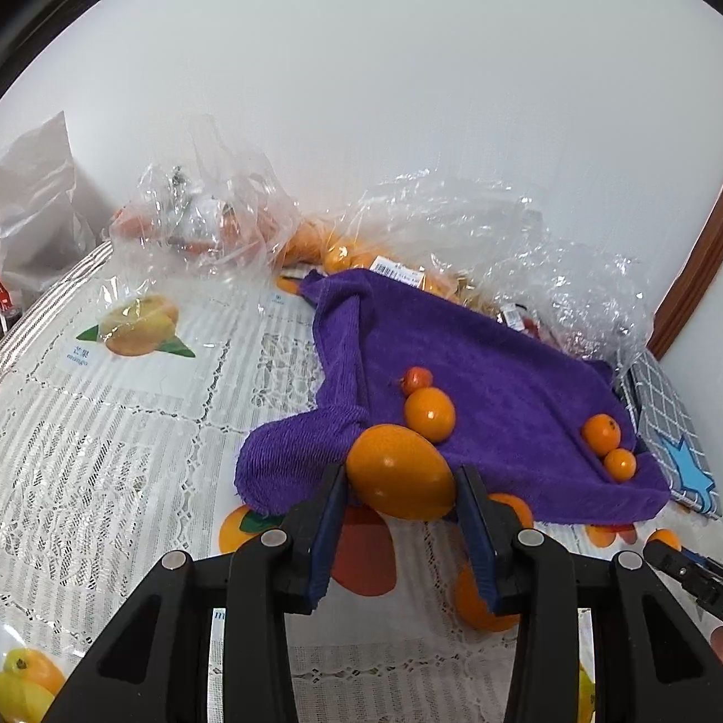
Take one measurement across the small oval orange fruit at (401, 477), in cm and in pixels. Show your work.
Physical size: about 3.0 cm
Opposite edges: (381, 512), (424, 439)
Apparent size = sqrt((424 - 381)^2 + (512 - 439)^2) = 85 px
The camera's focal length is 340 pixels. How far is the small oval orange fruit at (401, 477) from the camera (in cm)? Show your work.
Depth = focal length * physical size / apparent size = 340 * 3.0 / 85 = 12.0 cm
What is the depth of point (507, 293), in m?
0.40
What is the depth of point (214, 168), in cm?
23.0
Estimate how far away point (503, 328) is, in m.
0.36
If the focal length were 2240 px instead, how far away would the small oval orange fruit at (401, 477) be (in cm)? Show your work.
Depth = focal length * physical size / apparent size = 2240 * 3.0 / 85 = 79.1 cm
